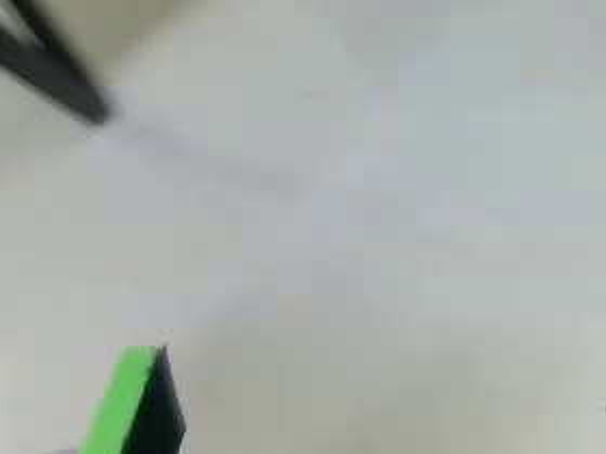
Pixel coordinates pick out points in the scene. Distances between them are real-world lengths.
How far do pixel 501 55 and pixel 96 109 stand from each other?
0.546 ft

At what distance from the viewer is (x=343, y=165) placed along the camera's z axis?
308mm

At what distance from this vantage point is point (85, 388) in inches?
11.99

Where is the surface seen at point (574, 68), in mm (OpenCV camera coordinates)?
(114, -66, 309)

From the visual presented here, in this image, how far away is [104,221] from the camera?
307 mm

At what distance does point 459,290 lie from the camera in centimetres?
30.8

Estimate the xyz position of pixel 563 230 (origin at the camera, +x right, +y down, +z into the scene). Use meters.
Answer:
(0.107, 0.002, 0.308)

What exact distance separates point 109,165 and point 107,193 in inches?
0.45

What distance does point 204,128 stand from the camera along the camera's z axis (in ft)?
1.011

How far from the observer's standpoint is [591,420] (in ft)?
1.008

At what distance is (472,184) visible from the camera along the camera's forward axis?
30.9 centimetres

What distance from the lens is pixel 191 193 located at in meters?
0.308

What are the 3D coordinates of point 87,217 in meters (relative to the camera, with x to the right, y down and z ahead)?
(-0.087, -0.003, 0.307)

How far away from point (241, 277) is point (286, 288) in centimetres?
1.8

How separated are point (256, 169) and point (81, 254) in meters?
0.079

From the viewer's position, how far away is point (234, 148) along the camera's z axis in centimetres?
30.8

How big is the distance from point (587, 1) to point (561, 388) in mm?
165

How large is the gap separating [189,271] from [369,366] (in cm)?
8.0
